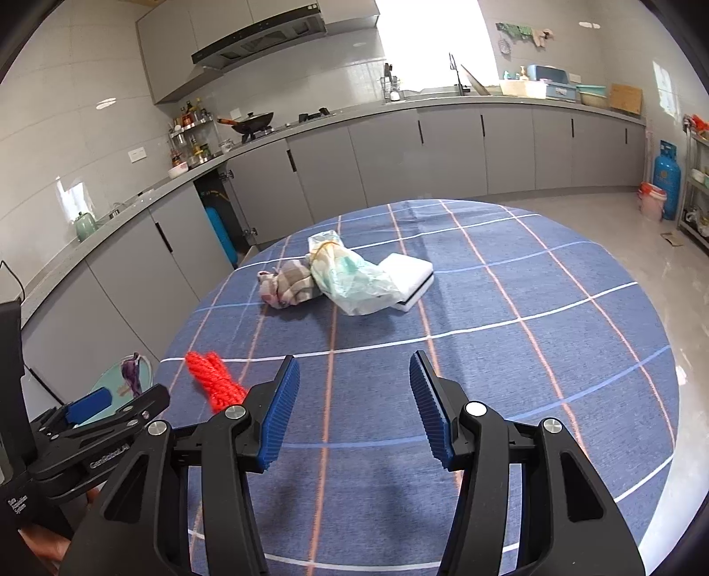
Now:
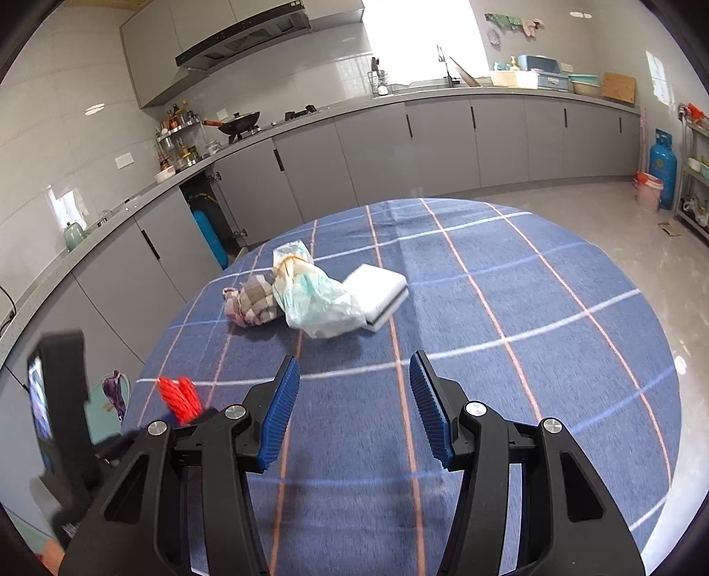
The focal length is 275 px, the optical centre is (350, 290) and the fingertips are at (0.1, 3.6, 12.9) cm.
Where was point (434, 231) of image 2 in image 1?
[453, 228]
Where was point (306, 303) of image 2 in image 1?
[350, 281]
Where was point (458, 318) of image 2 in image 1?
[480, 301]
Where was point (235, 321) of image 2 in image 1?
[270, 302]
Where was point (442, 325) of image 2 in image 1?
[465, 307]
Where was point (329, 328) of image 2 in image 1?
[366, 305]
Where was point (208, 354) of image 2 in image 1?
[240, 334]
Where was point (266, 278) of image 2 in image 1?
[302, 263]
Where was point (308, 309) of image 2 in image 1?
[352, 286]
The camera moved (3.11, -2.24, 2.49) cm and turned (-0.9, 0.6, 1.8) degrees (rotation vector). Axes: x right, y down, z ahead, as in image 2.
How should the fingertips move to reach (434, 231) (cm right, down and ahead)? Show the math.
In image 1: (453, 228)
Lens distortion: too large to triangulate
Estimated depth ≈ 34.6 cm
Right of the camera ≈ 11.2 cm
Down from the camera ≈ -7.8 cm
Offset = (right, down, depth) − fingertips = (11.2, -7.8, 34.6) − (0.1, 3.6, 12.9) = (11.1, -11.4, 21.7) cm
Is that point where the fingertips would close? no
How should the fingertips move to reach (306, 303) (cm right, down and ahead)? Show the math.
In image 1: (350, 281)
Lens distortion: small
Corrected for the turn = (350, 281) rotated by (0.9, -0.6, -1.8) degrees = (347, 277)
Parallax in x = 347 − 306 = 41 px
Pixels from centre = 347 − 350 = -3 px
Depth = (focal length × move right − pixels from centre × move ahead) / parallax = (275 × 3.11 − (-3) × 2.49) / 41 = (855.25 − (-7.47)) / 41 = 862.72 / 41 = 21.0 cm
Right of the camera = (x − centre x) × depth / focal length = (306 − 350) × 21.0 / 275 = -3.4 cm
Down from the camera = (y − centre y) × depth / focal length = (303 − 290) × 21.0 / 275 = 1.0 cm
Offset = (right, down, depth) − fingertips = (-3.4, 1.0, 21.0) − (0.1, 3.6, 12.9) = (-3.5, -2.6, 8.1) cm
Is that point where the fingertips would close? no
